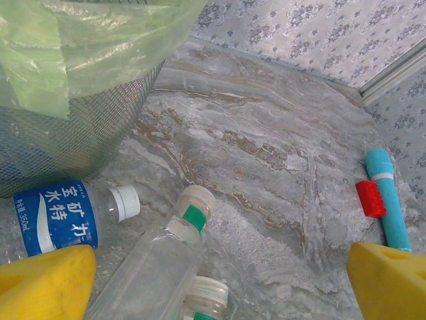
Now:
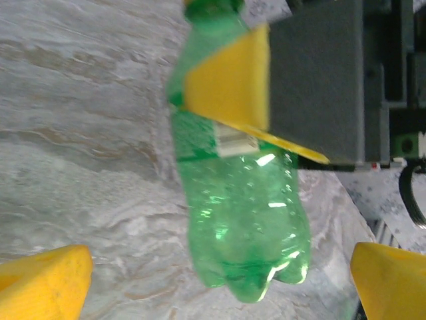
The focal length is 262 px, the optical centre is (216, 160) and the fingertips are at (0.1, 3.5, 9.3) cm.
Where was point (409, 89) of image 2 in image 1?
out of view
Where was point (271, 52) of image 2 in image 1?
out of view
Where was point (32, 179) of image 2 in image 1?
[228, 229]
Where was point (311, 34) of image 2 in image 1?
out of view
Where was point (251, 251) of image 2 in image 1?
out of view
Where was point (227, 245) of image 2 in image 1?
out of view
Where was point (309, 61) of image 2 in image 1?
out of view
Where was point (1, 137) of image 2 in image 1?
[217, 195]
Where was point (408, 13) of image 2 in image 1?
out of view
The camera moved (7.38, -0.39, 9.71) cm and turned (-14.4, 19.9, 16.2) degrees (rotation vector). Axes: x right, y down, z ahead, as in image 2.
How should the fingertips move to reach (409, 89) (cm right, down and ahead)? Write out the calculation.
Same point in image 1: out of view, so can't triangulate
Depth: about 9.1 cm
Right of the camera = (x - centre x) * depth / focal length = (409 - 216) * 9.1 / 262 = 6.7 cm
Down from the camera = (y - centre y) * depth / focal length = (89 - 160) * 9.1 / 262 = -2.5 cm
Offset = (right, down, depth) - fingertips = (6.7, -2.5, 9.1) - (0.1, 3.5, 9.3) = (6.6, -6.0, -0.2) cm
Between the fingers? no
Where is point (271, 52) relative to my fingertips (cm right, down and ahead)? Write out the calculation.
Same point in image 1: out of view, so can't triangulate
Depth: about 8.3 cm
Right of the camera = (x - centre x) * depth / focal length = (271 - 216) * 8.3 / 262 = 1.7 cm
Down from the camera = (y - centre y) * depth / focal length = (52 - 160) * 8.3 / 262 = -3.4 cm
Offset = (right, down, depth) - fingertips = (1.7, -3.4, 8.3) - (0.1, 3.5, 9.3) = (1.6, -6.9, -1.0) cm
Between the fingers? no
